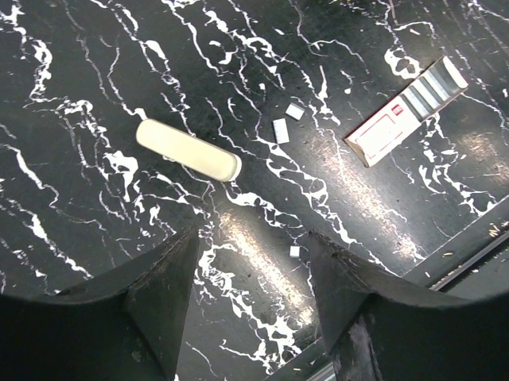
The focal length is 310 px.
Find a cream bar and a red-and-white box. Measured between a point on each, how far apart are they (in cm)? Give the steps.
Cream bar: at (188, 150), depth ≈ 29.2 cm
Red-and-white box: at (406, 111), depth ≈ 31.5 cm
Gap in the image plane ≈ 22.1 cm
Depth gap = 31.5 − 29.2 = 2.3 cm
Total distance = √(gap in the image plane² + depth gap²) = √(22.1² + 2.3²) = 22.2 cm
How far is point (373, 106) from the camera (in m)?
0.327
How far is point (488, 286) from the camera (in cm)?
33.6
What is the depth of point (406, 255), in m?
0.338
